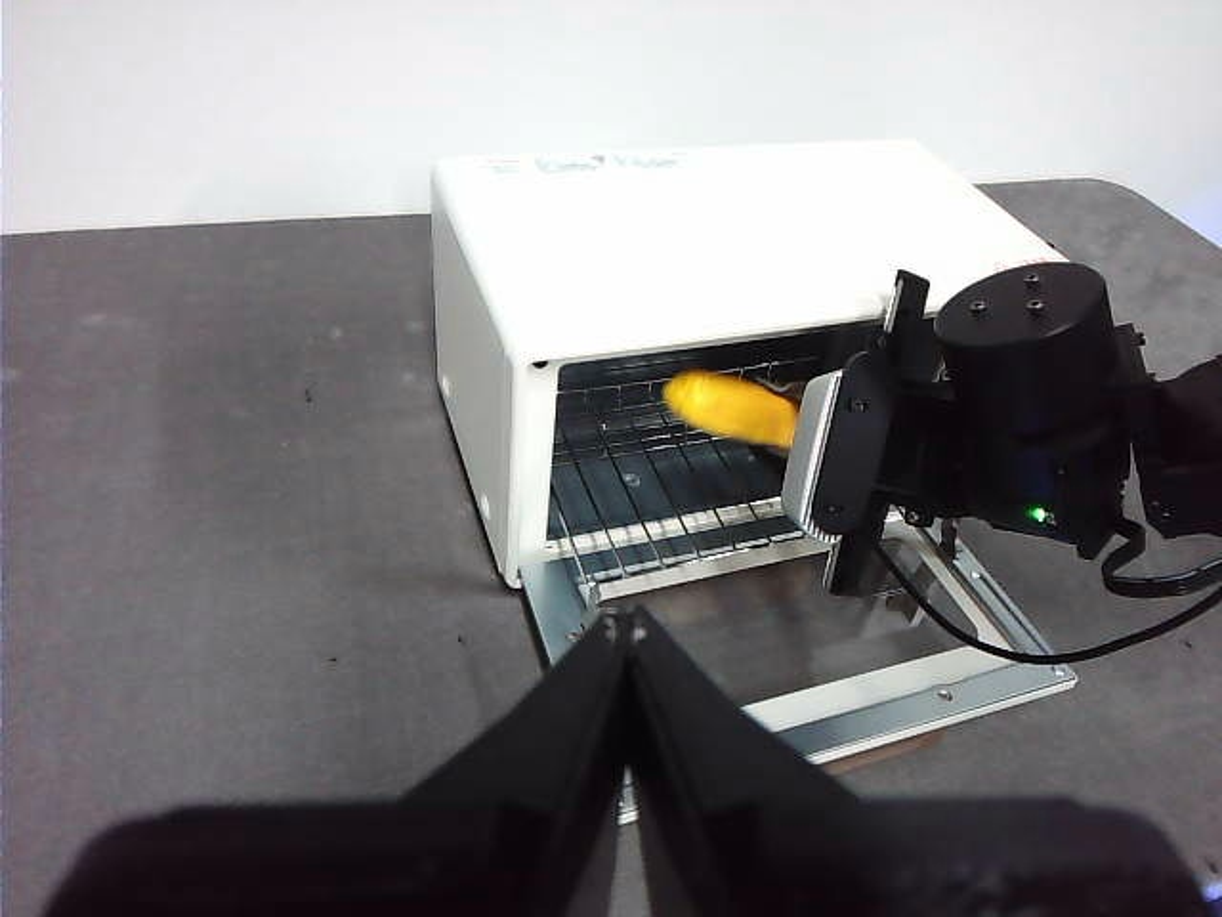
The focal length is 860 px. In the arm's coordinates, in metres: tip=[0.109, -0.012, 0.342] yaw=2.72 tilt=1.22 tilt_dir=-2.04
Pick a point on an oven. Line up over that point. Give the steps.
Oven: pixel (631, 251)
Spot straight below the gripper: below the picture
Offset right in the picture ≈ 0.017 m
Offset up in the picture ≈ 0.363 m
Picture right, in the arm's axes = (cos(yaw), sin(yaw)) = (cos(2.72), sin(2.72)) = (-0.912, 0.409)
Picture up, in the arm's axes = (-sin(yaw), cos(yaw)) = (-0.409, -0.912)
Move = offset right * picture right + offset up * picture up = 0.017 * (-0.912, 0.409) + 0.363 * (-0.409, -0.912) = (-0.164, -0.324) m
Target = tip + move = (0.109, -0.012) + (-0.164, -0.324) = (-0.055, -0.336) m
Length of the move = sqrt((-0.164)^2 + (-0.324)^2) = 0.363 m
Lined up before the move (within 0.02 m)? 0.363 >= 0.02, so no
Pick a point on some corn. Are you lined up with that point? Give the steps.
Corn: pixel (730, 405)
Spot straight below the gripper: below the picture
Offset right in the picture ≈ 0.072 m
Offset up in the picture ≈ 0.283 m
Picture right, in the arm's axes = (cos(yaw), sin(yaw)) = (cos(2.72), sin(2.72)) = (-0.912, 0.409)
Picture up, in the arm's axes = (-sin(yaw), cos(yaw)) = (-0.409, -0.912)
Move = offset right * picture right + offset up * picture up = 0.072 * (-0.912, 0.409) + 0.283 * (-0.409, -0.912) = (-0.181, -0.229) m
Target = tip + move = (0.109, -0.012) + (-0.181, -0.229) = (-0.072, -0.241) m
Length of the move = sqrt((-0.181)^2 + (-0.229)^2) = 0.292 m
Lined up (within 0.02 m)? 0.292 >= 0.02, so no
